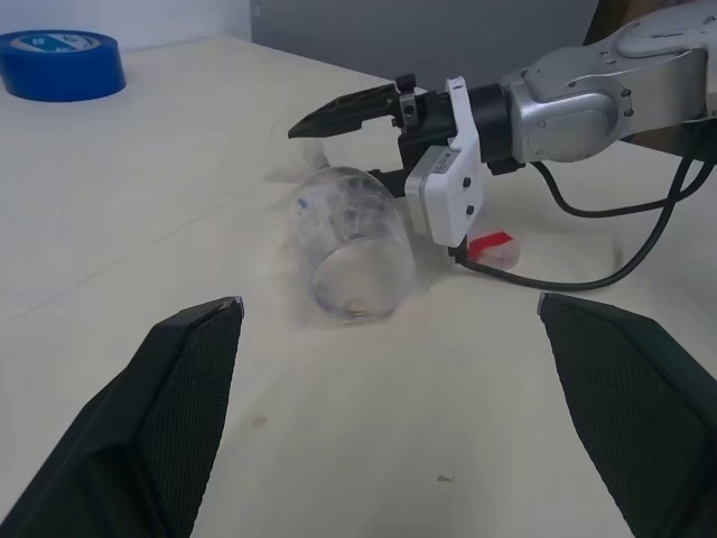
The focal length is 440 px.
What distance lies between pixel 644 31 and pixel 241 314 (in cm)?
25.5

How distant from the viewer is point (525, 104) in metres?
0.236

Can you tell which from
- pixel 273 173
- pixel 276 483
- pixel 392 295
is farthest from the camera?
pixel 273 173

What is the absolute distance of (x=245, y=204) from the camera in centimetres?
33.1

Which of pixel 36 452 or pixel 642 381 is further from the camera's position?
pixel 36 452

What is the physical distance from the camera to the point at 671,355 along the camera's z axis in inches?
2.68

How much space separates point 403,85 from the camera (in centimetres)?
25.2

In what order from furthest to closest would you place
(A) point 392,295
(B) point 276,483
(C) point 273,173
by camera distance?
(C) point 273,173 > (A) point 392,295 > (B) point 276,483

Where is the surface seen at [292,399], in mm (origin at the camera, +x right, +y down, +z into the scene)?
(-31, 60, 206)

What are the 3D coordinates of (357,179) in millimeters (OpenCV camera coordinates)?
(-1, -53, 255)

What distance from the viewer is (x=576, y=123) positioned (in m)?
0.234

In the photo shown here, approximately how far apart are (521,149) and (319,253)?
0.421 ft

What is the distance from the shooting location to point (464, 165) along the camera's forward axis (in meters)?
0.223

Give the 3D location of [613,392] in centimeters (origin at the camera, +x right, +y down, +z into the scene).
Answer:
(4.4, 2.1, 7.6)

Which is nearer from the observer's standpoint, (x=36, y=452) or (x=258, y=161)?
(x=36, y=452)

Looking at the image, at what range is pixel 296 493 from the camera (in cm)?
17.2

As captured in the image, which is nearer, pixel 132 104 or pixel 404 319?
pixel 404 319

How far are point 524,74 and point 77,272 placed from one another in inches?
11.20

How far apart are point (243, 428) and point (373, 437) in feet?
0.187

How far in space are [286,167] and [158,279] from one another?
0.162m

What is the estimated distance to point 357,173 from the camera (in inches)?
10.34

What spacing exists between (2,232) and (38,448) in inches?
6.74

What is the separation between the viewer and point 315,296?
0.790ft
